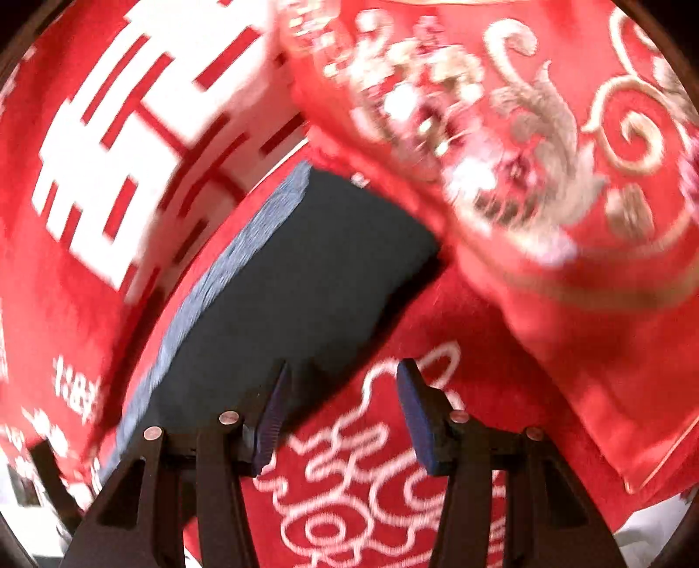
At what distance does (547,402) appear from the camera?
0.10 metres

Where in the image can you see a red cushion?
[545,184]

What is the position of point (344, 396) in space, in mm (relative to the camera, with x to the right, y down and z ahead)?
(0, 57, 148)

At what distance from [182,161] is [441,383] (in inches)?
10.46

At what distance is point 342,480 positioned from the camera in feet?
0.43

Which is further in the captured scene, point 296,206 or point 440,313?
point 296,206

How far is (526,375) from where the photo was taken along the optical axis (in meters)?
0.11

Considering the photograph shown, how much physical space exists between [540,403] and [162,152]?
33.0 centimetres

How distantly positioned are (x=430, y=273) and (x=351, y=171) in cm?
10.9

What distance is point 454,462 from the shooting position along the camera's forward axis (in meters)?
0.06

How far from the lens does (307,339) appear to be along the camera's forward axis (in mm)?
166

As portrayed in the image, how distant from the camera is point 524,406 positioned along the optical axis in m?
0.10

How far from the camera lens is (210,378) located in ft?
0.63

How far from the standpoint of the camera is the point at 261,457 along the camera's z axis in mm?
66

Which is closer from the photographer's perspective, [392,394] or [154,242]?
[392,394]

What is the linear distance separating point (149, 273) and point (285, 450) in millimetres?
235

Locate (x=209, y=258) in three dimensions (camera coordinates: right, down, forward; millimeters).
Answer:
(-144, -43, 262)

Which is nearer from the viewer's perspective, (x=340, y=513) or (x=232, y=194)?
(x=340, y=513)
